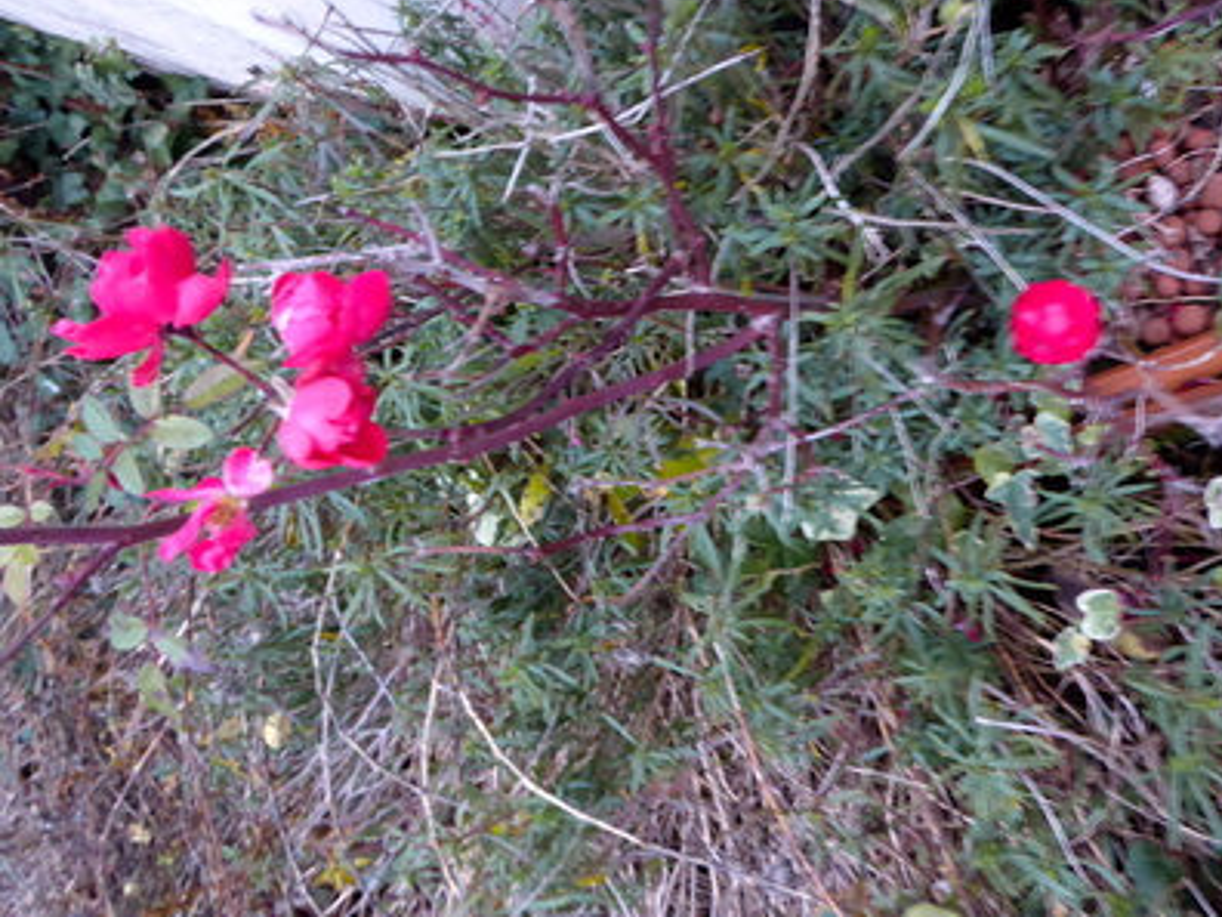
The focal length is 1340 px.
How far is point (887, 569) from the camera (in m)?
0.598
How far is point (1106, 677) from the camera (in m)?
0.604
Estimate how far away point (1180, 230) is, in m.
0.567
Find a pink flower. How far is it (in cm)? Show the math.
Pixel: (143, 301)
Edges: (72, 356), (195, 257)
Size in pixels = √((195 − 72)² + (356 − 257)²) = 158 px
Actual size ≈ 5.4 cm
Distance = focal length × actual size / size in pixels = 1340 × 5.4 / 158 = 45.8 cm
